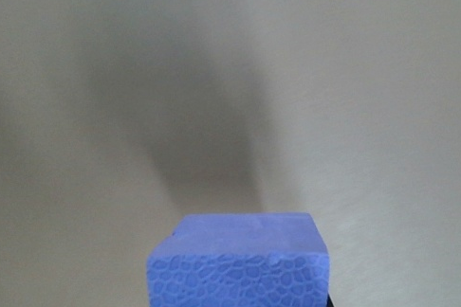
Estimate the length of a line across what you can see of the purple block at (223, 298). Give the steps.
Physical span: about 5.7 cm
Endpoints: (150, 298), (326, 298)
Apparent span = 326 - 150 = 176 px
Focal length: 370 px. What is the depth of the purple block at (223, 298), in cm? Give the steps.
Distance = focal length * physical span / apparent span = 370 * 5.7 / 176 = 12.0 cm
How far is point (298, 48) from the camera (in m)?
0.272
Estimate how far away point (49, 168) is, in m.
0.275
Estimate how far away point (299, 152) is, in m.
0.276
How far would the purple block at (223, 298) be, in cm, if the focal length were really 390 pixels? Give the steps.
Distance = focal length * physical span / apparent span = 390 * 5.7 / 176 = 12.6 cm
